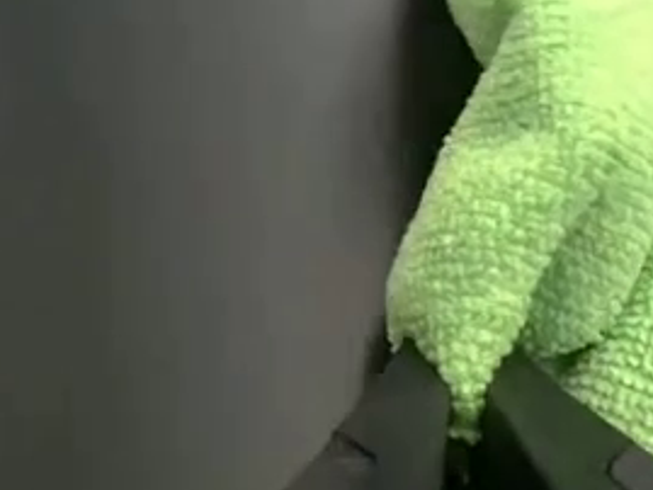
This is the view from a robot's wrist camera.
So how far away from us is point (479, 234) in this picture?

9.9cm.

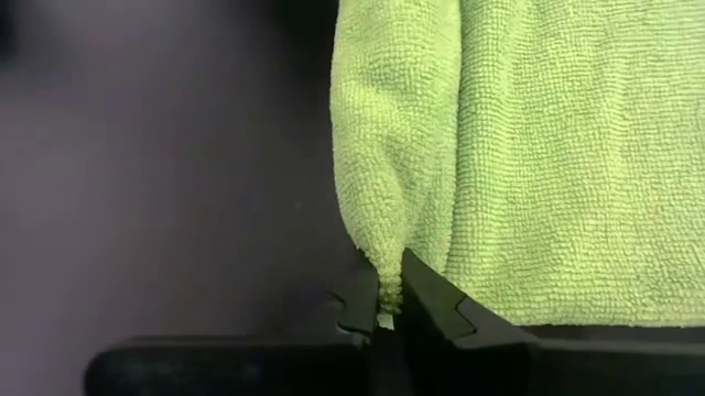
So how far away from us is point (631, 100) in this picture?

13.2cm.

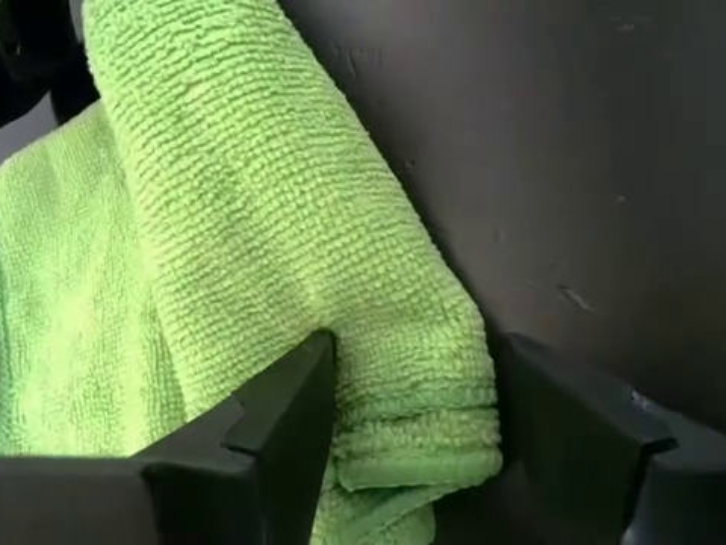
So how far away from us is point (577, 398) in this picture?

7.2cm.

